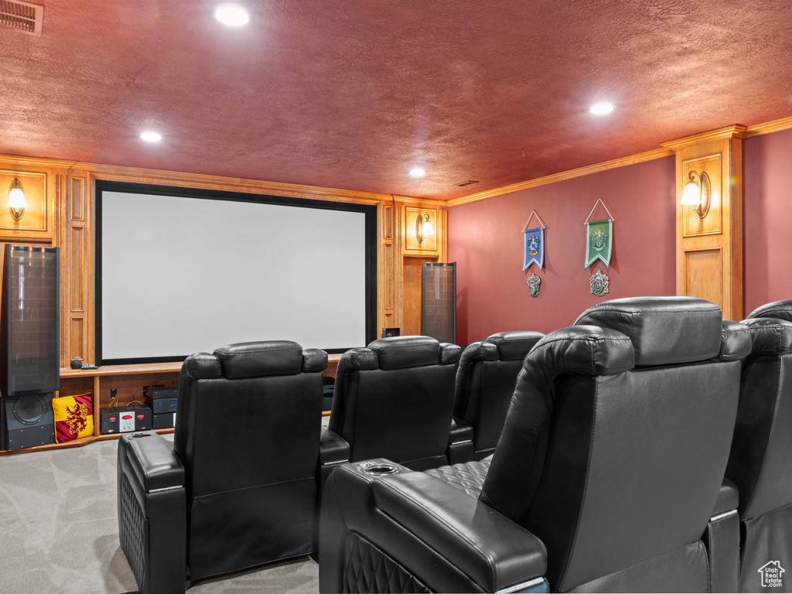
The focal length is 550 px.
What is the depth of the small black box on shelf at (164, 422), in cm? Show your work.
Edges: (152, 422), (175, 420)
Physical span ≈ 22.5 cm
Span in the image = √((175 − 152)² + (422 − 420)²) = 23 px
Depth = focal length × physical span / span in the image = 550 × 22.5 / 23 = 538.0 cm
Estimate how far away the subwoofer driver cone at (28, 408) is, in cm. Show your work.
Edges: (13, 409), (47, 409)
Physical span ≈ 28.3 cm
Span in the image = 47 − 13 = 34 px
Depth = focal length × physical span / span in the image = 550 × 28.3 / 34 = 457.8 cm
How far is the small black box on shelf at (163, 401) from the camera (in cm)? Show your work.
Edges: (145, 400), (177, 400)
Physical span ≈ 30.2 cm
Span in the image = 177 − 145 = 32 px
Depth = focal length × physical span / span in the image = 550 × 30.2 / 32 = 519.1 cm
